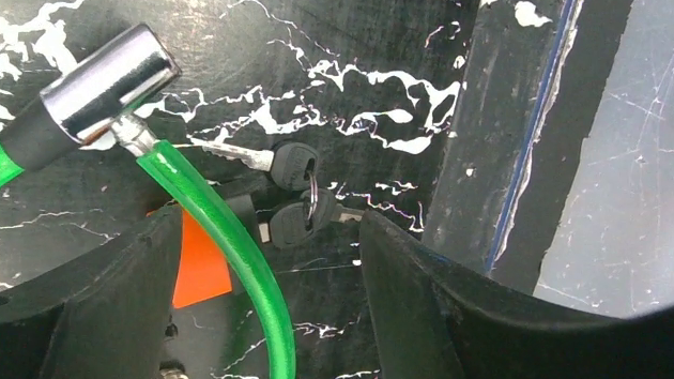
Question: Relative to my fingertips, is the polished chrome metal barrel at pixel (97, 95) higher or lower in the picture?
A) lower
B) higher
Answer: B) higher

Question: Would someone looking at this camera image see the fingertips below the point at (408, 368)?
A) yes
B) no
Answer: B) no

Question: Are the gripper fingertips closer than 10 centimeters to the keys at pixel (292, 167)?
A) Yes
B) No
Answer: A) Yes

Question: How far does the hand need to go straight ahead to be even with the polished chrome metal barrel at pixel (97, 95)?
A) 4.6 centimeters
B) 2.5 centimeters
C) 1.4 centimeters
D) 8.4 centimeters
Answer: B) 2.5 centimeters

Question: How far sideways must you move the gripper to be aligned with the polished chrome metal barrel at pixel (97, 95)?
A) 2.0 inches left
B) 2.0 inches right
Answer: A) 2.0 inches left

